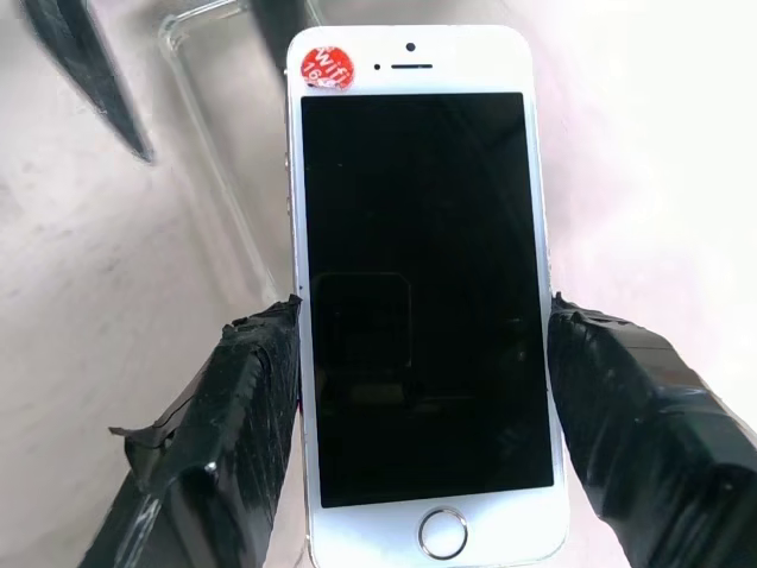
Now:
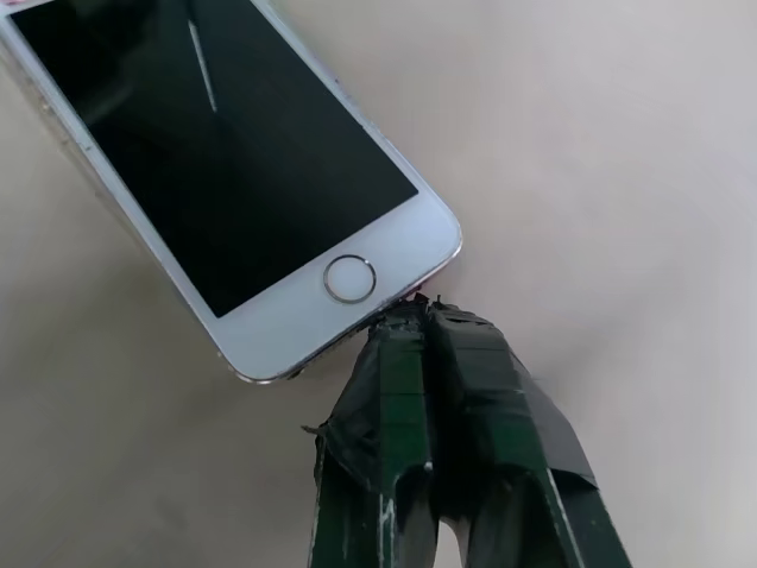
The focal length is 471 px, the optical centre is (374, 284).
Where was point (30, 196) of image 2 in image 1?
[195, 227]
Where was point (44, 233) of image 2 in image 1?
[200, 252]
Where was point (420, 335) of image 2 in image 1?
on the gripper
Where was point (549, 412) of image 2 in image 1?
on the gripper
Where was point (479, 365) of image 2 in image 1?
on the gripper
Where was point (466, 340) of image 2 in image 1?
on the gripper
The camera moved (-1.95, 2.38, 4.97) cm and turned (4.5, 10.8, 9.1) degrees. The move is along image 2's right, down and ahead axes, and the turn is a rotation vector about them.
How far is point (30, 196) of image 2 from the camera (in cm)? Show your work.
Match in image 1: (195, 227)
Lens distortion: small
Without the rotation = (195, 227) rotated by (-4.5, -10.8, -9.1) degrees = (81, 300)
Disparity in y = 300 − 196 = 104 px
Pixels from centre = 300 − 284 = 16 px
Depth = (focal length × move down − pixels from centre × move ahead) / disparity = (471 × 2.38 − 16 × 4.97) / 104 = (1120.98 − 79.52) / 104 = 1041.46 / 104 = 10.0 cm
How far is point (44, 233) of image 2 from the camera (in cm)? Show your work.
Match in image 1: (200, 252)
Lens distortion: small
Without the rotation = (200, 252) rotated by (-4.5, -10.8, -9.1) degrees = (90, 326)
Disparity in y = 326 − 233 = 93 px
Pixels from centre = 326 − 284 = 42 px
Depth = (focal length × move down − pixels from centre × move ahead) / disparity = (471 × 2.38 − 42 × 4.97) / 93 = (1120.98 − 208.74) / 93 = 912.24 / 93 = 9.8 cm
